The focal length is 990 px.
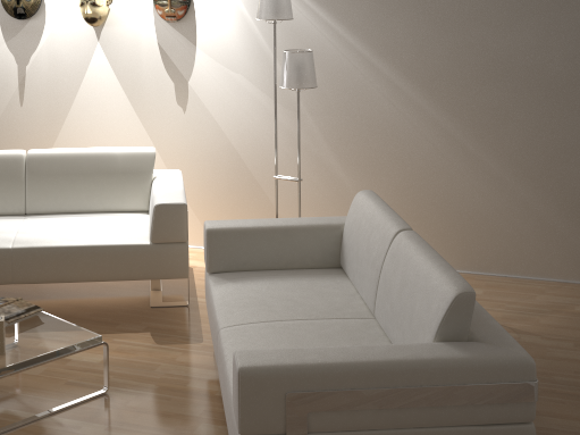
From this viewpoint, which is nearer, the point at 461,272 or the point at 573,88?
the point at 573,88

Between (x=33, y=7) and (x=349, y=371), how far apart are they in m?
4.13

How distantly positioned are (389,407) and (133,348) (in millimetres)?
1937

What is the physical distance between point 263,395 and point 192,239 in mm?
3389

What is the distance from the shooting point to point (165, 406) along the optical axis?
4154 millimetres

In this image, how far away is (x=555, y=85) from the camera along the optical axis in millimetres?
5502

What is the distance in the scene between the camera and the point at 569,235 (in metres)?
5.68

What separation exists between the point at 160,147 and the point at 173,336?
5.69ft

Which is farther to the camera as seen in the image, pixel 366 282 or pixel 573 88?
pixel 573 88

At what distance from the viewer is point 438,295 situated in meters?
3.31

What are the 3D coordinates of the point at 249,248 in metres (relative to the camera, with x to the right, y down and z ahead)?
(-0.19, 0.13, 4.58)

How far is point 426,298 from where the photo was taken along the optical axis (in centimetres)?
340

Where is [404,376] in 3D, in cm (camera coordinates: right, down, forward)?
(33, 46, 309)

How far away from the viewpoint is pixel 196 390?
430 cm

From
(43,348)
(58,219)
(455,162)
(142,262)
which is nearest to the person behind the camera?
(43,348)

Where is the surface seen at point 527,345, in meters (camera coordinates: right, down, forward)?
(1.08, 0.57, 4.83)

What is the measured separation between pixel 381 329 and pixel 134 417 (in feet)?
3.39

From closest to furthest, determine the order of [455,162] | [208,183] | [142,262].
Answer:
[142,262], [455,162], [208,183]

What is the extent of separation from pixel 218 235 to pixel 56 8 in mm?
2532

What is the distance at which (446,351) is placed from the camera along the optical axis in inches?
124

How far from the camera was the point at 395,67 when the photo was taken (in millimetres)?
5732

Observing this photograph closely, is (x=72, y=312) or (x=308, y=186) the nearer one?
(x=72, y=312)

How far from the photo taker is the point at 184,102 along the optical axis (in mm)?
6167
